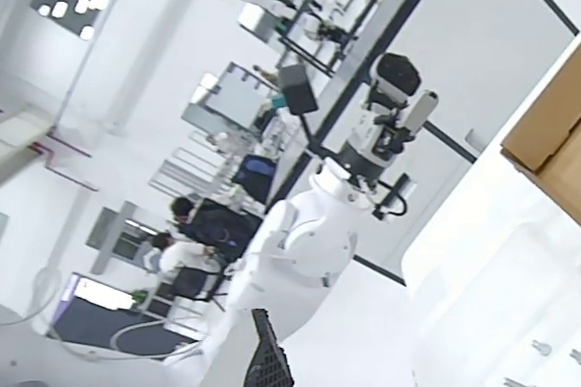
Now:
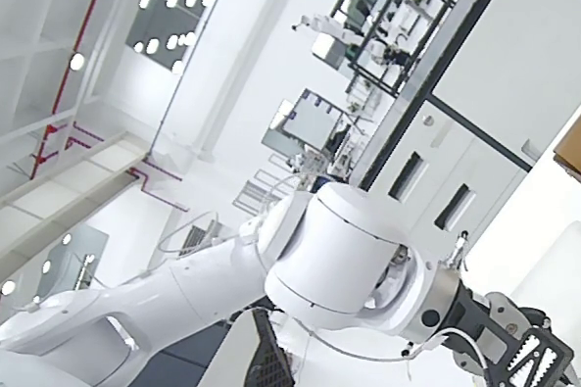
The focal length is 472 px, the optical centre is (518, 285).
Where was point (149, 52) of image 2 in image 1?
[55, 16]
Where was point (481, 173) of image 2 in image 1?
[422, 163]
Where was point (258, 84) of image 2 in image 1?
[177, 55]
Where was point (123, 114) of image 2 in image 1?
[26, 83]
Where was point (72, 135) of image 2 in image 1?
out of view
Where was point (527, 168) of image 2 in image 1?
[471, 159]
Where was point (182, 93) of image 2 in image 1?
[93, 62]
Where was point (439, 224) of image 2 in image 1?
[378, 215]
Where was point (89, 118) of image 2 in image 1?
out of view
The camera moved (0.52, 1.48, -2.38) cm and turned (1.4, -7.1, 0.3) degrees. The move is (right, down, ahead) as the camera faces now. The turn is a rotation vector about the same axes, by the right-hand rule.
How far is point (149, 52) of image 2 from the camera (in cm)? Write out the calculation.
Match in image 1: (55, 16)
Lens distortion: too large to triangulate
Depth by eye ~ 487.2 cm
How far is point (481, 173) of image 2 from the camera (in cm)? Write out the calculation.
Match in image 1: (422, 163)
Lens distortion: small
Corrected for the turn = (422, 163) rotated by (-1.4, 7.1, -0.3) degrees = (482, 178)
Shift in y = 178 - 173 = 5 px, too small to triangulate
Depth by eye ~ 117.0 cm
